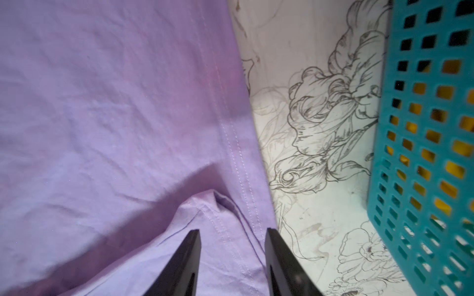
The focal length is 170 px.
fingertip distance (the teal basket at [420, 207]) = 116 mm
